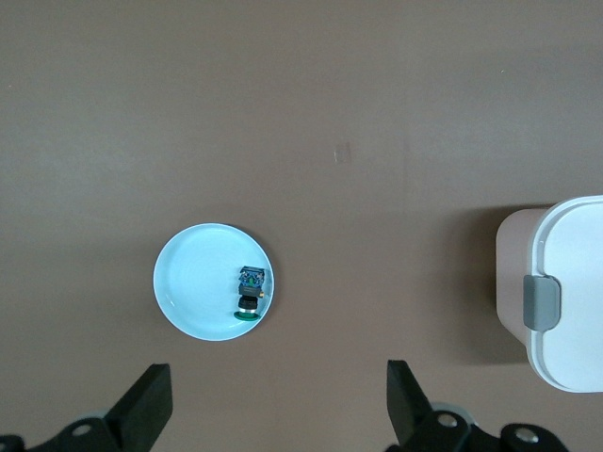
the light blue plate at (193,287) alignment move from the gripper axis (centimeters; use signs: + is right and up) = (-16.5, -6.4)
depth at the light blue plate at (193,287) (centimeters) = 57.4
